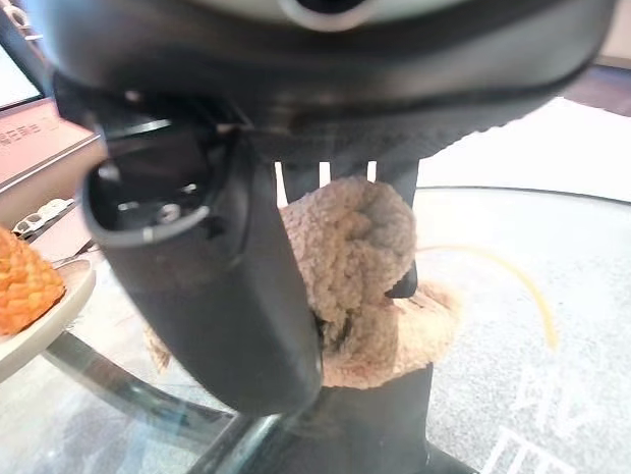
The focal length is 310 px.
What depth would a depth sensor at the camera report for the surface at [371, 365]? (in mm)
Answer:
88
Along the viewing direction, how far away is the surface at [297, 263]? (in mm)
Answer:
81
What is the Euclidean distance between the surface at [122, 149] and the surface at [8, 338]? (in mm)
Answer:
299
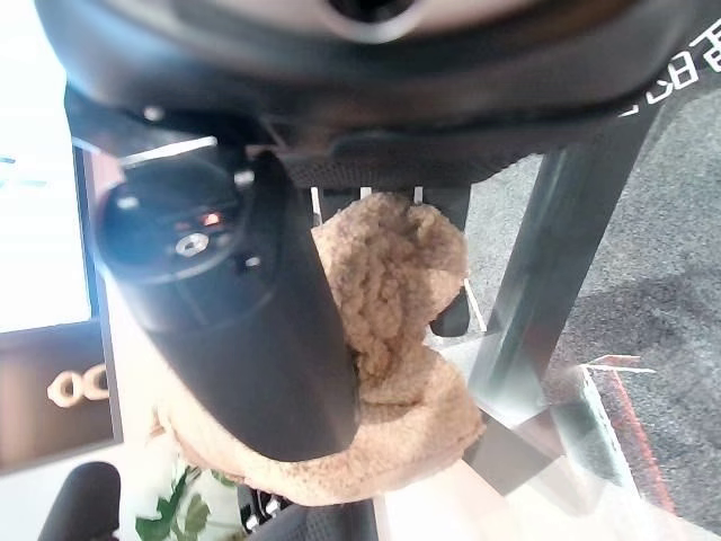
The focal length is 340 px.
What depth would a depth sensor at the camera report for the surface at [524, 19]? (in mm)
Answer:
40
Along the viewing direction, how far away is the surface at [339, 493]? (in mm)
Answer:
120
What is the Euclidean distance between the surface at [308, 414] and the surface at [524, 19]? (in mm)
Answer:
82
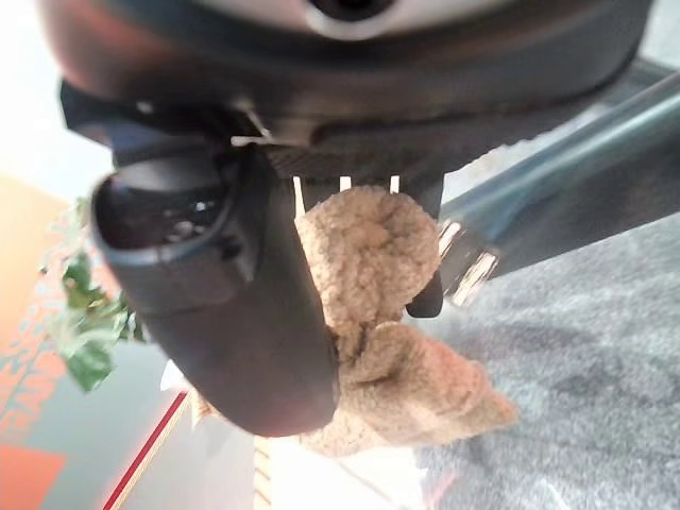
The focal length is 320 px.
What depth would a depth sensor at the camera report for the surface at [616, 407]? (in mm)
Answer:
167
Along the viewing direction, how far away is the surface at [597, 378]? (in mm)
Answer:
179
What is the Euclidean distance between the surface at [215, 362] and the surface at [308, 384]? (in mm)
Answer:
23
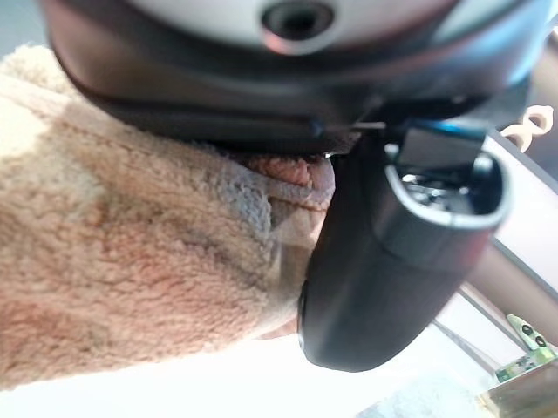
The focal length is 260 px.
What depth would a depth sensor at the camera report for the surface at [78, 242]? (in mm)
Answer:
66
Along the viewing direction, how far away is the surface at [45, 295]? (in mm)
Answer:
67
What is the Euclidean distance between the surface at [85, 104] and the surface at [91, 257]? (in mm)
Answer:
38
